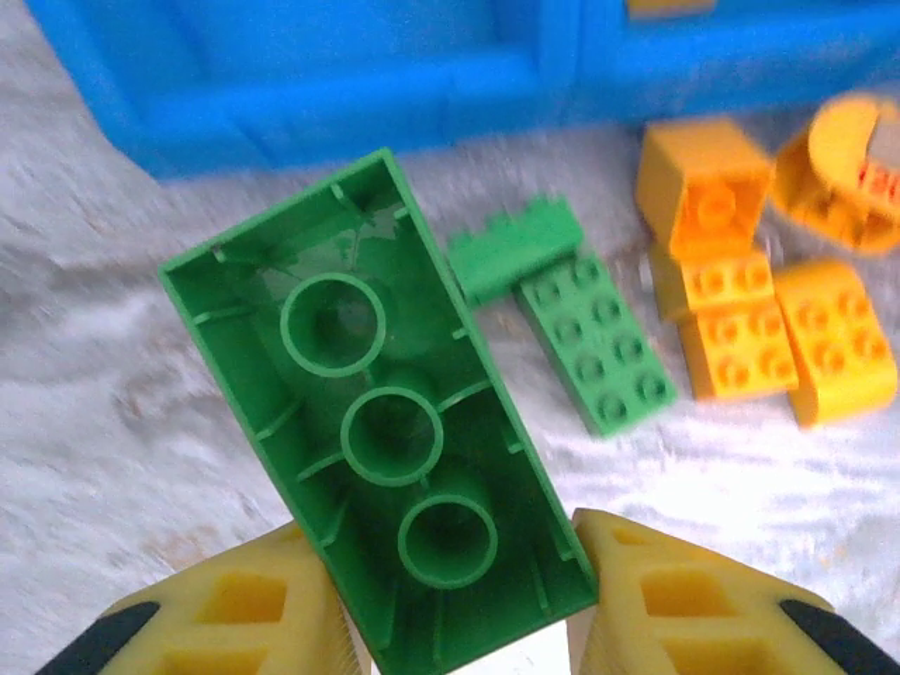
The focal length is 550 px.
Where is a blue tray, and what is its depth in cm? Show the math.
Pixel: (317, 87)
Edge pixels: (79, 88), (850, 88)
Size in the image = 850 - 79 = 771 px
Real size ~ 26.7 cm
Depth = focal length * real size / size in the image = 550 * 26.7 / 771 = 19.0 cm
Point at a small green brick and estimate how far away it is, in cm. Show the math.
Pixel: (608, 366)
Edge pixels: (551, 265), (638, 420)
Size in the image = sqrt((638 - 551)**2 + (420 - 265)**2) = 178 px
Real size ~ 6.4 cm
Depth = focal length * real size / size in the image = 550 * 6.4 / 178 = 19.8 cm
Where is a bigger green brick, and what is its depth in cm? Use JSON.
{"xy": [326, 315], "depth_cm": 9.1}
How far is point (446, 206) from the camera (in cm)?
23.0
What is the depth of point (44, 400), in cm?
21.7
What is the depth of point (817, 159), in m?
0.199
